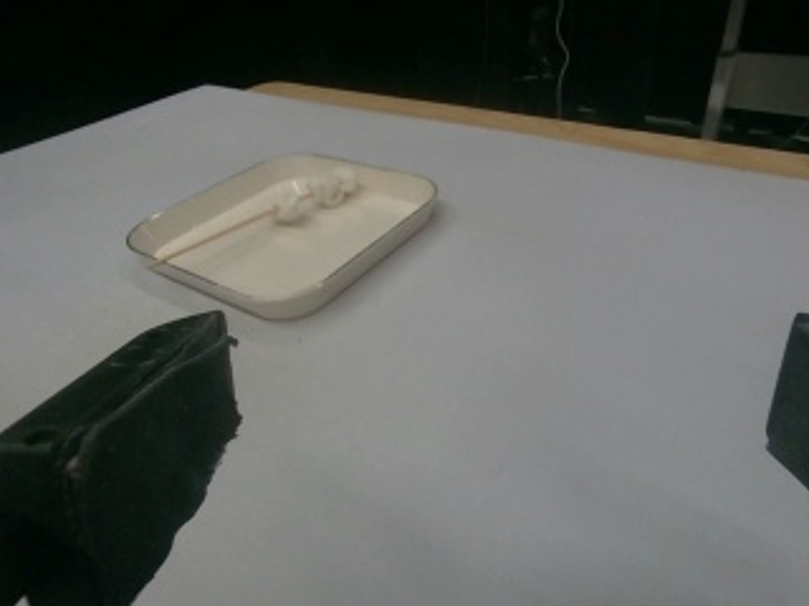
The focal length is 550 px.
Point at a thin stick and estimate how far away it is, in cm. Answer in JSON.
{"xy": [269, 213], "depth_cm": 37.2}
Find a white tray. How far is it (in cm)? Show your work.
Position in the image: (276, 268)
Endpoints: (190, 285), (410, 175)
Span in pixels = √((410 − 190)² + (285 − 175)²) = 246 px
Physical span ≈ 15.4 cm
Depth = focal length × physical span ÷ span in pixels = 550 × 15.4 ÷ 246 = 34.4 cm
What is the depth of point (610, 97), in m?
1.785
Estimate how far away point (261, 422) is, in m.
0.226
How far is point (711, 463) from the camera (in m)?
0.194
